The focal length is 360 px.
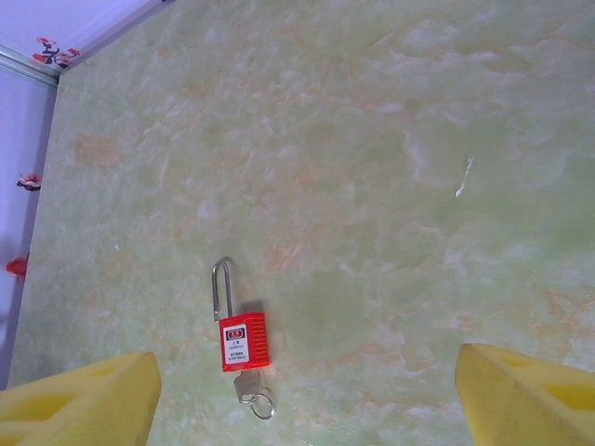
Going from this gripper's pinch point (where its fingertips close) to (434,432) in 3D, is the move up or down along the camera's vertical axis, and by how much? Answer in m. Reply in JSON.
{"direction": "down", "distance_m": 0.096}

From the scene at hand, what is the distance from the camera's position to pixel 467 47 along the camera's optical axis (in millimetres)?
255

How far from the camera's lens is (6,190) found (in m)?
0.715

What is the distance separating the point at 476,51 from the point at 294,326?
248 millimetres

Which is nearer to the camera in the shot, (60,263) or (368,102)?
(368,102)

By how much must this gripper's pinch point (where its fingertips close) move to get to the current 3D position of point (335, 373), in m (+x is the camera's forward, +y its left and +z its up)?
(0.181, -0.025, -0.077)

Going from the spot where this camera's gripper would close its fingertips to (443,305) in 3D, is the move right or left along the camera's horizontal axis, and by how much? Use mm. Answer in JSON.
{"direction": "right", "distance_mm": 93}

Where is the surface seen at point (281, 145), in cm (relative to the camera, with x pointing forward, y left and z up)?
(34.2, 1.8, 7.4)

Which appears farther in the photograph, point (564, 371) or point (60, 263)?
point (60, 263)

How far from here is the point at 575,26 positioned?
8.61 inches

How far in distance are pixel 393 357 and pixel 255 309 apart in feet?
0.434

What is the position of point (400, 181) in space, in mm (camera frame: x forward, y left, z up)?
(268, -74, 31)

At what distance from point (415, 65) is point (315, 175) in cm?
11.5

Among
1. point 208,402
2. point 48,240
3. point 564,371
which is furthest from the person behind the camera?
point 48,240

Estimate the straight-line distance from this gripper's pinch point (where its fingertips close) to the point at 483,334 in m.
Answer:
0.172

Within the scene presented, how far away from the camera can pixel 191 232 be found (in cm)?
39.8

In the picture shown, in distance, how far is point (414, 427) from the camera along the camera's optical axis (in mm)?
235

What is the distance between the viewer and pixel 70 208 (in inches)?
23.18

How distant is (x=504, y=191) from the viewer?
0.744 ft

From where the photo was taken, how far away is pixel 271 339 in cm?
31.3

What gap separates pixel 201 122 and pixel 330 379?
0.310m

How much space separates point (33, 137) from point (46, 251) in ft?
0.970

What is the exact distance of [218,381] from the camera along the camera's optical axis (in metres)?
0.341

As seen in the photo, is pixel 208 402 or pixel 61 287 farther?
pixel 61 287

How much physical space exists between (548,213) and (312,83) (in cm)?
21.9

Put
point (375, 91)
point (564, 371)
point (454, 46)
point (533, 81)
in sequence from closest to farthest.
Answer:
1. point (564, 371)
2. point (533, 81)
3. point (454, 46)
4. point (375, 91)

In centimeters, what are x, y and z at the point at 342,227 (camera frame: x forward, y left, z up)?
(29.0, -3.4, -0.3)
